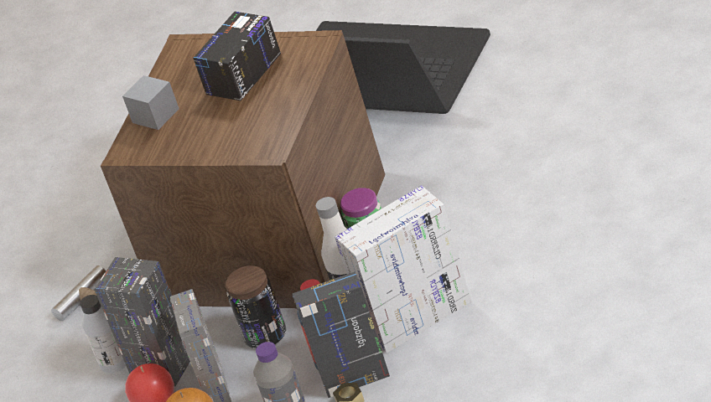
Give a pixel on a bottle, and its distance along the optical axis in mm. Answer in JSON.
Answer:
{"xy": [101, 336], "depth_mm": 3671}

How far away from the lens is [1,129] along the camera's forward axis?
4.30 metres

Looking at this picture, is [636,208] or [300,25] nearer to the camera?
[636,208]

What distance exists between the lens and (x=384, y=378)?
11.691 ft

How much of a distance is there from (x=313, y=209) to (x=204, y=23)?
860 millimetres

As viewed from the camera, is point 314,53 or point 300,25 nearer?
point 314,53

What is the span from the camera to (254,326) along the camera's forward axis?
3641mm

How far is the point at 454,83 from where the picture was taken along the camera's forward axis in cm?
405.8

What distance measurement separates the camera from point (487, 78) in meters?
4.07

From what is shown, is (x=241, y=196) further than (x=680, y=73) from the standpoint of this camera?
No

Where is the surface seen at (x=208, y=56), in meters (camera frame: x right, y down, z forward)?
(-0.225, -0.221, 3.659)

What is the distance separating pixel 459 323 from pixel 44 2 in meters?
1.35

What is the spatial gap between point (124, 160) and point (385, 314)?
18.19 inches

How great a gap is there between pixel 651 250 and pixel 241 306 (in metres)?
0.63

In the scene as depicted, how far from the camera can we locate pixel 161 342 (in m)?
3.61

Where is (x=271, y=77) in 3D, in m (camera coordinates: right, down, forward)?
(-0.130, -0.191, 3.707)

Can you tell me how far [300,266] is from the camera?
366.6 centimetres

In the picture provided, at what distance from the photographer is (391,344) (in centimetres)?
360.1
